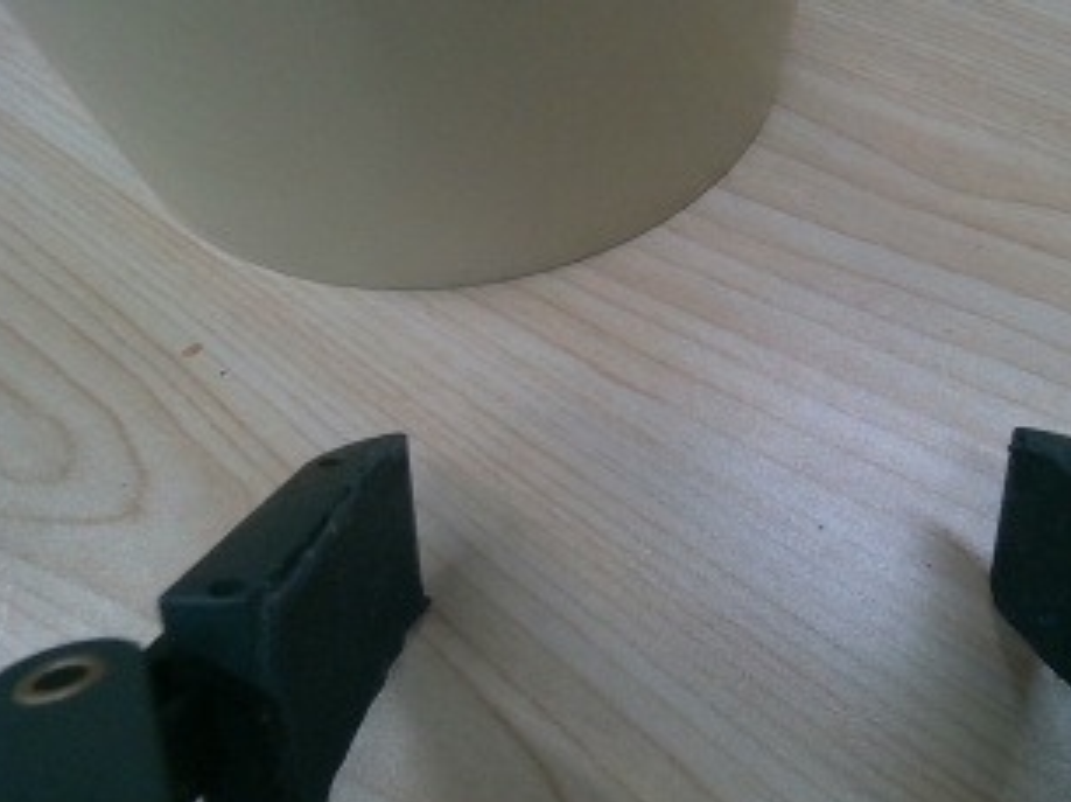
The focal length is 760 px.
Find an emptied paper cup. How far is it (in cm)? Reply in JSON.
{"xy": [400, 145], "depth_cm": 10.1}
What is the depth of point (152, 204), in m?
0.14
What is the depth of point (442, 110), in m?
0.10
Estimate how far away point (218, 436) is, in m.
0.11
